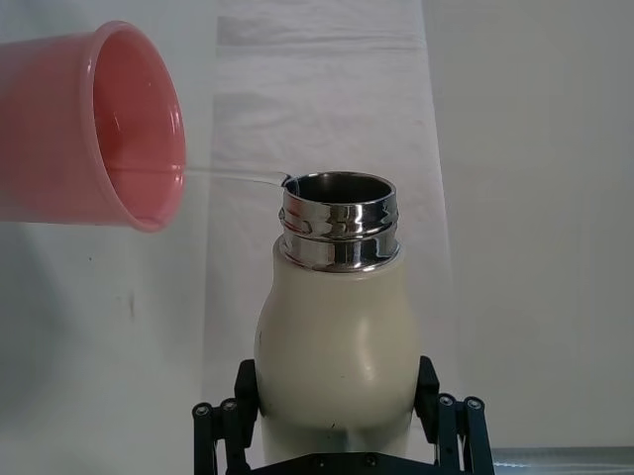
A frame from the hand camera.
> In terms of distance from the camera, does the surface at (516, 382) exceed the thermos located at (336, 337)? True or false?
true
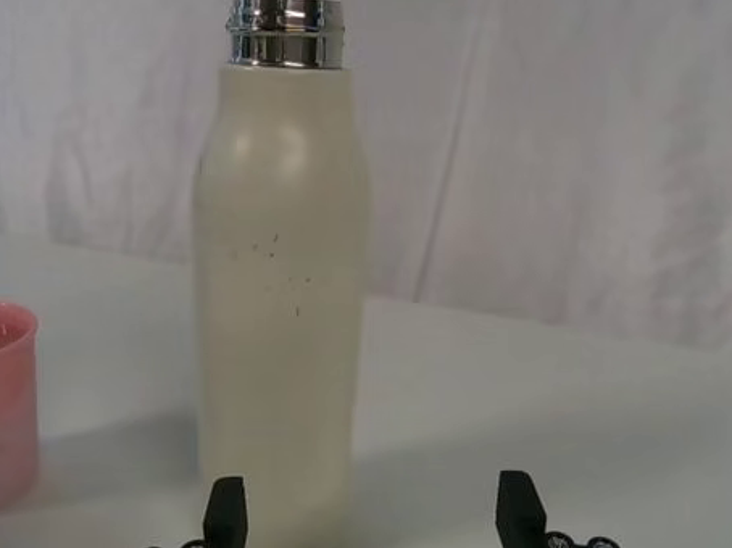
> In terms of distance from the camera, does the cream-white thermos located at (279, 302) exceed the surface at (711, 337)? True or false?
false
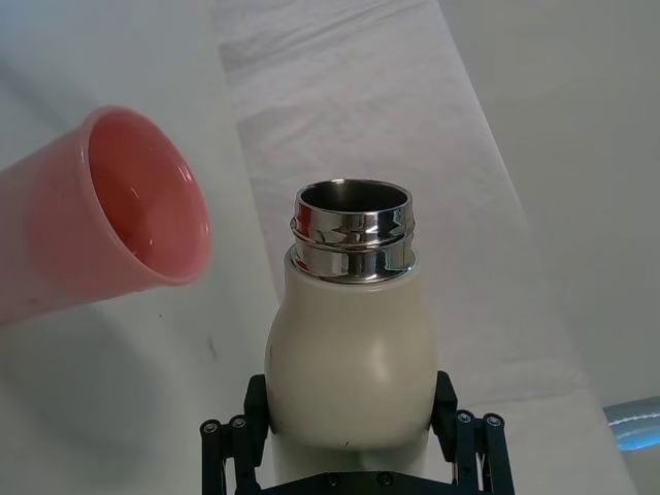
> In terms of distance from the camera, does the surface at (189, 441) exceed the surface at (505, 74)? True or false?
false
